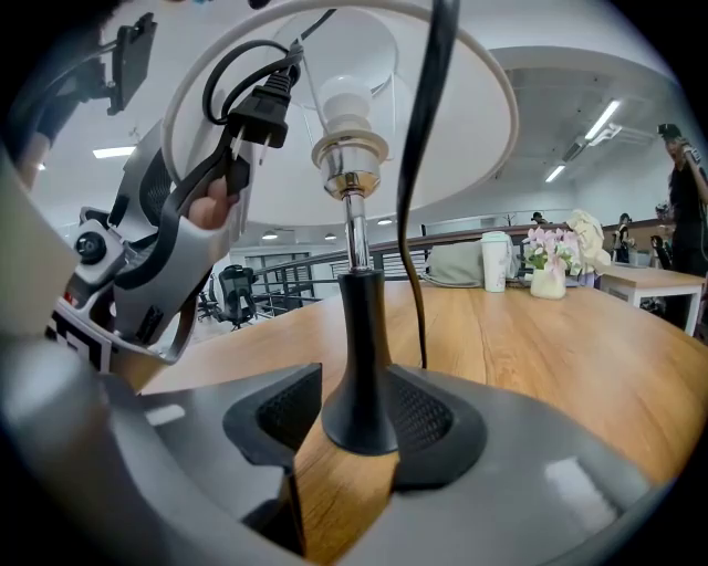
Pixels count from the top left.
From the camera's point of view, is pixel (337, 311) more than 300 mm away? Yep
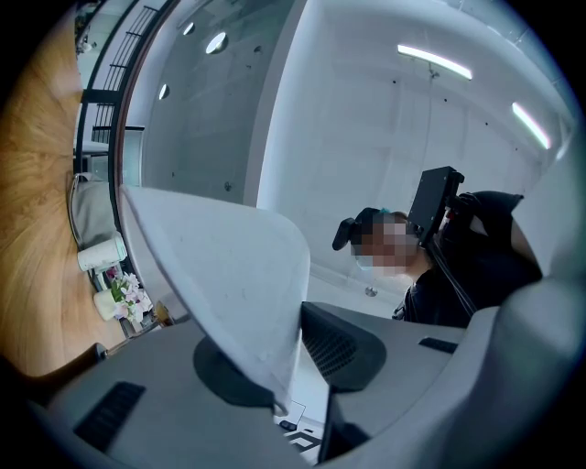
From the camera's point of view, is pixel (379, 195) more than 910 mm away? Yep
